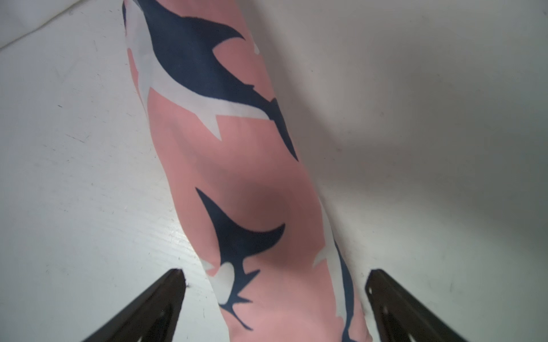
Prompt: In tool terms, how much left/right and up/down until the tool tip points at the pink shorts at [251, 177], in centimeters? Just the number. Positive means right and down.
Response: [-1.4, -3.4]

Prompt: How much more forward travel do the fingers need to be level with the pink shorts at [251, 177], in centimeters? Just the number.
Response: 3.5

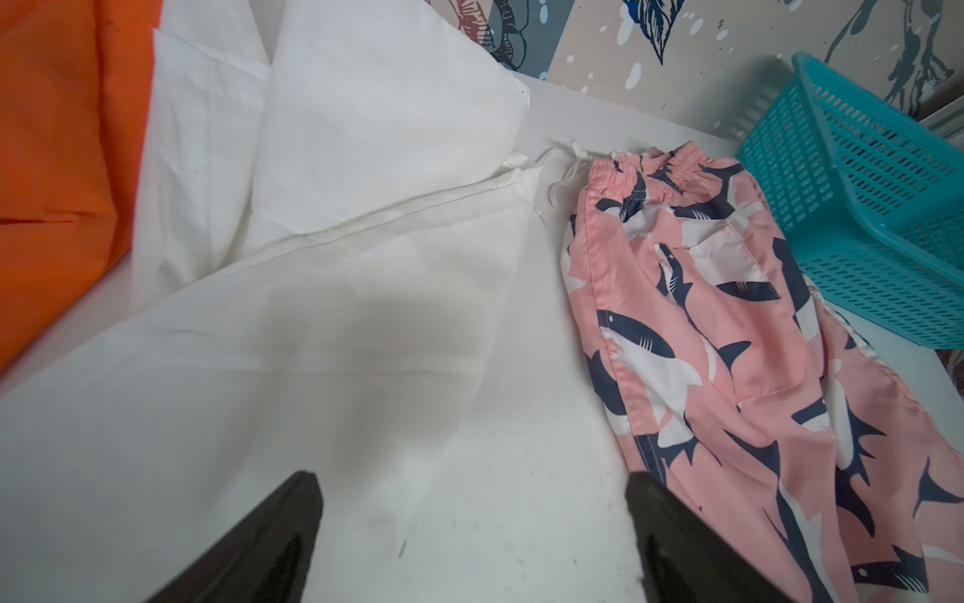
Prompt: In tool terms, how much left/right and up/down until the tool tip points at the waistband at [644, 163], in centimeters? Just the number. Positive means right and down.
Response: [16.9, -4.7]

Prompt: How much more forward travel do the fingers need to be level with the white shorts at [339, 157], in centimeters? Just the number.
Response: 17.2

